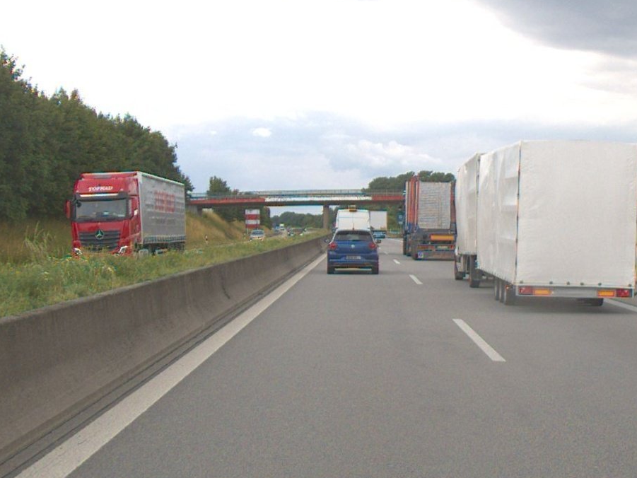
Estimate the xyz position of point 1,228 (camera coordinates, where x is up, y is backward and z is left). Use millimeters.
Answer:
(627, -71208, 19277)

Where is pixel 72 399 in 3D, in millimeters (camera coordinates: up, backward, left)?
(-1223, -9287, 1959)

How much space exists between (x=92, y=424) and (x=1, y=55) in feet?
239

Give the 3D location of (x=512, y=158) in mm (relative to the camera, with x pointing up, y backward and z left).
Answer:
(1476, -21708, -3714)

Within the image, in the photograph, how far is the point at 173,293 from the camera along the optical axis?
50.6 ft

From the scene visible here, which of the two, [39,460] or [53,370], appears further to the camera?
[53,370]

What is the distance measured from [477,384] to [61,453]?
4593mm

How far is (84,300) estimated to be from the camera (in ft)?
36.0

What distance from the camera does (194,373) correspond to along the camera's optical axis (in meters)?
12.0

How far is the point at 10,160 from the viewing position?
6984 centimetres

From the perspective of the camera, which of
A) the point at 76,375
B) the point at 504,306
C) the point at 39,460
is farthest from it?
the point at 504,306

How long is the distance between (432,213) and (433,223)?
0.53 m

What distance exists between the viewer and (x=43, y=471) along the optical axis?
23.8 feet

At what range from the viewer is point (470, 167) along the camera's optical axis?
29.8 m

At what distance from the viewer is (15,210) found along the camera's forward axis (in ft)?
235

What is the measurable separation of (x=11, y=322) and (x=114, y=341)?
3.18 m

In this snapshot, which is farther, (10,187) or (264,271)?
(10,187)

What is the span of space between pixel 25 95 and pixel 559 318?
5990cm

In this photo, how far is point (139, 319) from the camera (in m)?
12.9

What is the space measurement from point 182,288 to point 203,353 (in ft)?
8.05

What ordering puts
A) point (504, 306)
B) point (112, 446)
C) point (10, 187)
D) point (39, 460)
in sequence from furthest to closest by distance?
point (10, 187)
point (504, 306)
point (112, 446)
point (39, 460)

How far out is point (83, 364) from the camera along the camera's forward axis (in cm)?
1023
